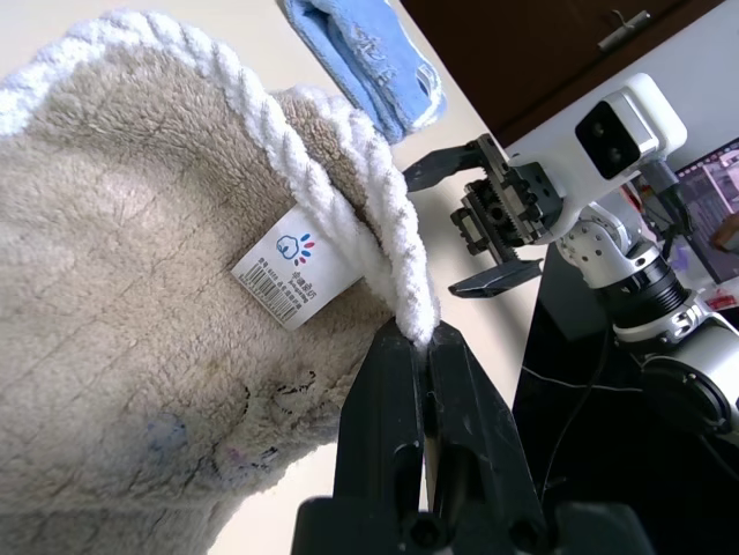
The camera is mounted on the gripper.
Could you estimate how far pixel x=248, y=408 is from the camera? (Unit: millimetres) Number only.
174
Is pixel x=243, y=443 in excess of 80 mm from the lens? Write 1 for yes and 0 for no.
1
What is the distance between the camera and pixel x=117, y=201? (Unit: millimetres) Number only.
166
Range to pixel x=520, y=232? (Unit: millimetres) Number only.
333
